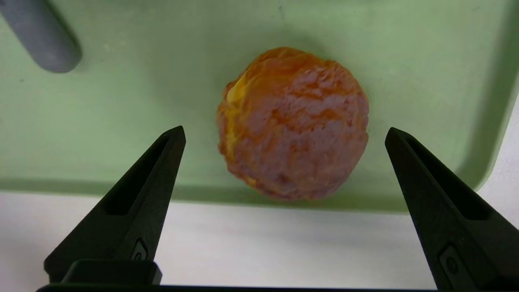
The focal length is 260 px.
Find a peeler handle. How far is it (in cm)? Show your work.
Position in the image: (40, 40)
Opposite edges: (23, 45), (58, 18)
Apparent size = √((58 - 23)² + (45 - 18)²) = 44 px
True size ≈ 2.5 cm
Depth = focal length · true size / apparent size = 260 · 2.5 / 44 = 14.8 cm
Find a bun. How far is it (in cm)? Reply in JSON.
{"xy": [294, 122], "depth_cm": 10.7}
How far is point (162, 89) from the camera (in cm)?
16.5
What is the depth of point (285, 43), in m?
0.141
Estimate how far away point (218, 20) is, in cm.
14.2
